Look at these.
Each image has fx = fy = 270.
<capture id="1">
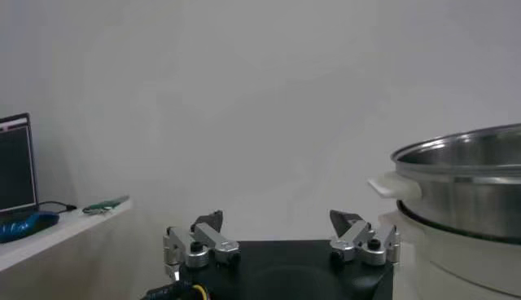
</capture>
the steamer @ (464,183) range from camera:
10.1 inches
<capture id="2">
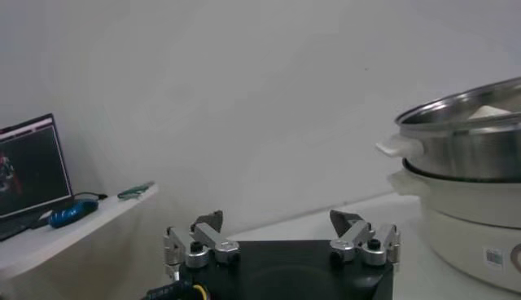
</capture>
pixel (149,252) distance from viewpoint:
32.6 inches
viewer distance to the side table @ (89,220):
18.1 inches
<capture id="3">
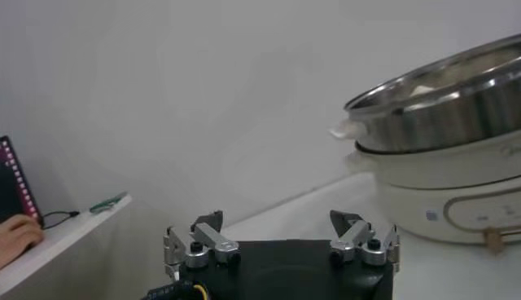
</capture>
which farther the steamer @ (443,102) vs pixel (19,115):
pixel (19,115)
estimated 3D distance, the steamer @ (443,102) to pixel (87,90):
32.2 inches
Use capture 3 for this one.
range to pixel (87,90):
28.7 inches
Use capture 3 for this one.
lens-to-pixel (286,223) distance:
24.8 inches
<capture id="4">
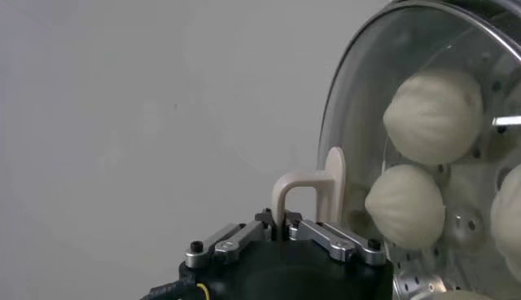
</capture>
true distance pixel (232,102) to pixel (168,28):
7.0 inches
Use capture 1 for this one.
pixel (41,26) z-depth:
28.3 inches
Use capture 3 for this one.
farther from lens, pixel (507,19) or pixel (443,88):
pixel (507,19)
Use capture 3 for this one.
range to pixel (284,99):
28.2 inches
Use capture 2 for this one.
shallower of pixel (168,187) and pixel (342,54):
pixel (342,54)
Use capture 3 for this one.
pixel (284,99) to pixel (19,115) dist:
29.5 inches
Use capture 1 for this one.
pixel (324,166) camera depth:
25.8 inches
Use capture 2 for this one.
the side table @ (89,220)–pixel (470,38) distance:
34.7 inches
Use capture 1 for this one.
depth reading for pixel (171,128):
27.4 inches
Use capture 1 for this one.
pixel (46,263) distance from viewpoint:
30.9 inches
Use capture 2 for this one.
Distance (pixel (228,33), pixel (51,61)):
21.0 inches
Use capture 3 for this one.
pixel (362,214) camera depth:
21.2 inches
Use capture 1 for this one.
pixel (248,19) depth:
25.4 inches
